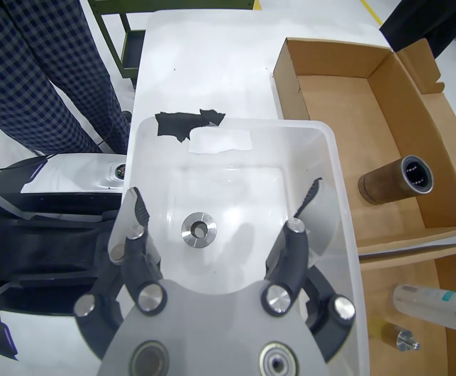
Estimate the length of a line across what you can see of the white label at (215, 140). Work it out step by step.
True size ≈ 7.0 cm
Endpoints: (190, 140), (251, 140)
Size in the image = 251 − 190 = 61 px
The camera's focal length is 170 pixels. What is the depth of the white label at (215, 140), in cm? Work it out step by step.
Distance from the camera = focal length × true size ÷ size in the image = 170 × 7.0 ÷ 61 = 19.5 cm
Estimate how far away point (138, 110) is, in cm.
28.5
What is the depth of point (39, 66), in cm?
39.5
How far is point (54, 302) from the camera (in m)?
0.419
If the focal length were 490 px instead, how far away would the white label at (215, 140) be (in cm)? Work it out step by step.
Distance from the camera = focal length × true size ÷ size in the image = 490 × 7.0 ÷ 61 = 56.2 cm
